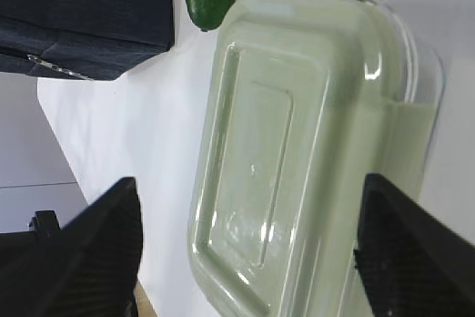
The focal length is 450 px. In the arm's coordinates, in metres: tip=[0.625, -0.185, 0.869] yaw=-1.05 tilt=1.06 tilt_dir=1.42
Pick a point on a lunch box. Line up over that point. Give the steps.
Lunch box: pixel (295, 157)
Going straight down, the gripper lands at: (448, 195)
Error right in the picture ≈ -0.022 m
Error up in the picture ≈ 0.015 m
Picture right, in the arm's axes = (cos(yaw), sin(yaw)) = (cos(-1.05), sin(-1.05)) = (0.498, -0.867)
Picture up, in the arm's axes = (-sin(yaw), cos(yaw)) = (0.867, 0.498)
Move = error right × picture right + error up × picture up = -0.022 × (0.498, -0.867) + 0.015 × (0.867, 0.498) = (0.002, 0.027) m
New position = tip + move = (0.625, -0.185) + (0.002, 0.027) = (0.627, -0.158) m
Length of the move = √(0.002² + 0.027²) = 0.027 m
Already lined up (within 0.02 m)? 0.027 ≥ 0.02, so no
